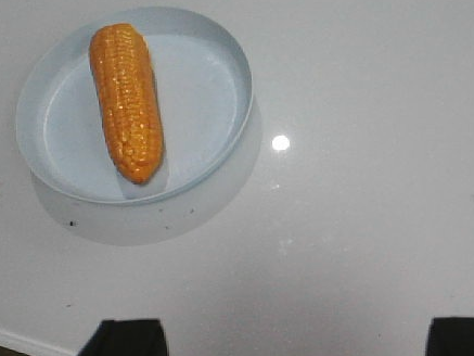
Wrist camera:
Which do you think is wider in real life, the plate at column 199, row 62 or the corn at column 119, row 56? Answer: the plate
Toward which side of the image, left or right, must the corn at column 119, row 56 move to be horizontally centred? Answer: right
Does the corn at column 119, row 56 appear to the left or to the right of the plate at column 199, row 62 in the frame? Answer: left
